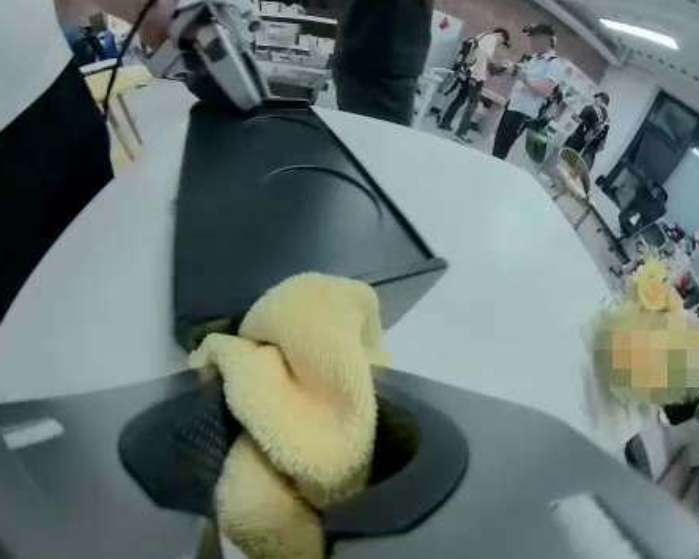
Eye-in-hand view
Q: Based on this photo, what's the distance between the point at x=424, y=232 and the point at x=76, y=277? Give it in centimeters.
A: About 37.0 cm.
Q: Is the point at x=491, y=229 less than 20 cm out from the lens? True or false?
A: false
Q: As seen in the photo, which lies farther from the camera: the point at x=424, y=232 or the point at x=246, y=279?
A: The point at x=424, y=232 is the more distant one.
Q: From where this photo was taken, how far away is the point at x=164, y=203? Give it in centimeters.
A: About 19.1 cm.
